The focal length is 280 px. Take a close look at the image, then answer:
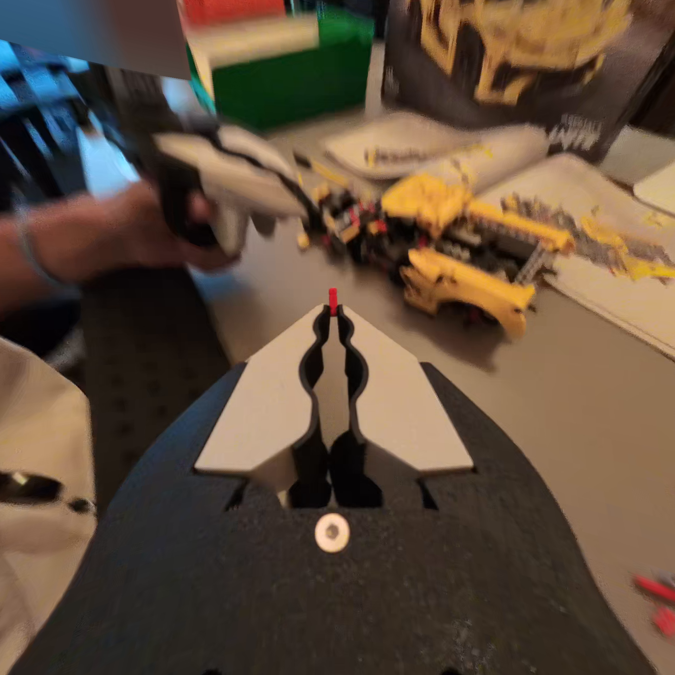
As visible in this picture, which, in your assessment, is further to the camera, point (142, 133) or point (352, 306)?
point (352, 306)

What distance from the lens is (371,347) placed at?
0.335ft

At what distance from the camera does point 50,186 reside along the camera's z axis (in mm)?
744

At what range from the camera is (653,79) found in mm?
328

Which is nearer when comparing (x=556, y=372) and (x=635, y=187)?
(x=556, y=372)

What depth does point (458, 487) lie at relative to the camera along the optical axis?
0.198ft

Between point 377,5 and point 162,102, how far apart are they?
3.973ft

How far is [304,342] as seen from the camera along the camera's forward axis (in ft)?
0.343

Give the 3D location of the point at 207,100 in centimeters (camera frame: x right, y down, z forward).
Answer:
(-21.9, -39.8, 47.5)

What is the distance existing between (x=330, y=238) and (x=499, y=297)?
17.3cm

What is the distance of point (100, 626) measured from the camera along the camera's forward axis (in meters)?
0.040

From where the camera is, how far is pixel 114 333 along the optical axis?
0.236 m

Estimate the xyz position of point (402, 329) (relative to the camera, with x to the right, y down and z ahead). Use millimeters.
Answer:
(57, -7, 249)

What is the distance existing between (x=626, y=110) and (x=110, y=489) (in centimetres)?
62.2

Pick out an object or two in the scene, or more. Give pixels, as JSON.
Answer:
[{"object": "small red pin", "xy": [333, 300]}]

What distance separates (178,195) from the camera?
177 millimetres

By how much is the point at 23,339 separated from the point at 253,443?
42.2 centimetres

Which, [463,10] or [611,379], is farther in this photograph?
[463,10]
